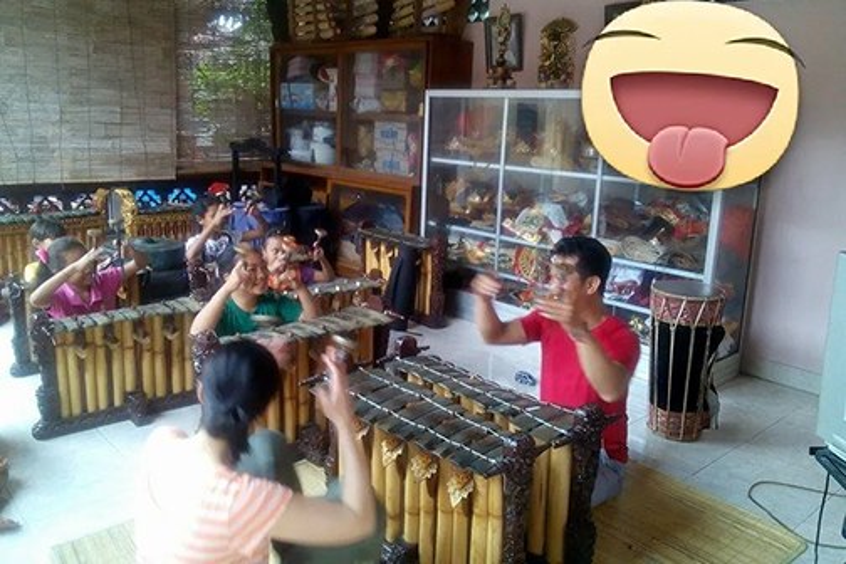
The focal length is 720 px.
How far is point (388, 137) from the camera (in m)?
5.97
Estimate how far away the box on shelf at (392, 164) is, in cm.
595.1
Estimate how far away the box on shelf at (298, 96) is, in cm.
653.9
